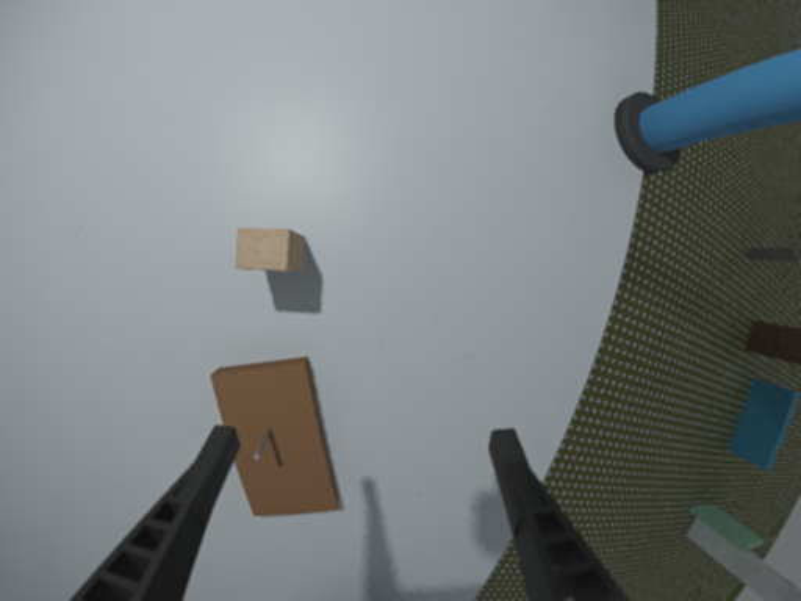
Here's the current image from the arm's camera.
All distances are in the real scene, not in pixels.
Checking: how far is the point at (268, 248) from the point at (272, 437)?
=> 16 cm
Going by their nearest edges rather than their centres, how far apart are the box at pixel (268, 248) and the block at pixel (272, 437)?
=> 7 cm
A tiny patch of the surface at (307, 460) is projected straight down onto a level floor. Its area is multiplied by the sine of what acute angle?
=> 90°
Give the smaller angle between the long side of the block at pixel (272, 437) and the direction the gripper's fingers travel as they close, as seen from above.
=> 83°
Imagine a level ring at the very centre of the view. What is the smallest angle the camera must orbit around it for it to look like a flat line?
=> 81°
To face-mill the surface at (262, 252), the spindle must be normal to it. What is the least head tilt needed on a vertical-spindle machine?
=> 0°
